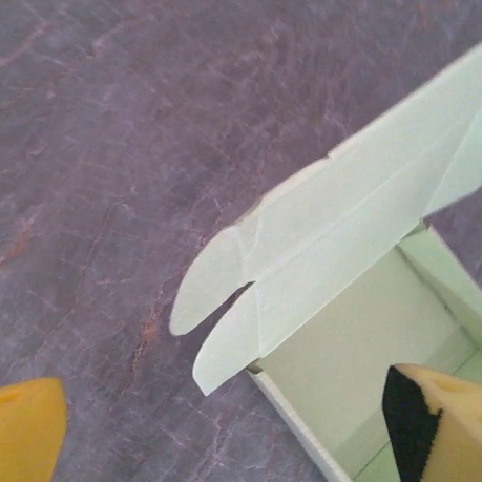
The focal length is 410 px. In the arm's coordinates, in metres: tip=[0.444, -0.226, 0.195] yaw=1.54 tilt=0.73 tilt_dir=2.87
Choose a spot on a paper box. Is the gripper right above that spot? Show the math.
Paper box: at (359, 290)
Going straight down, the gripper lands at: (169, 356)
Error right in the picture ≈ 0.135 m
Error up in the picture ≈ 0.043 m
Picture right, in the arm's axes = (cos(yaw), sin(yaw)) = (cos(1.54), sin(1.54)) = (0.031, 1.000)
Picture up, in the arm's axes = (-sin(yaw), cos(yaw)) = (-1.000, 0.031)
Move = error right · picture right + error up · picture up = 0.135 · (0.031, 1.000) + 0.043 · (-1.000, 0.031) = (-0.039, 0.136) m
Goal = tip + move = (0.444, -0.226) + (-0.039, 0.136) = (0.405, -0.090) m
Distance to move = √((-0.039)² + 0.136²) = 0.141 m
Lined up (within 0.02 m)? 0.141 ≥ 0.02, so no
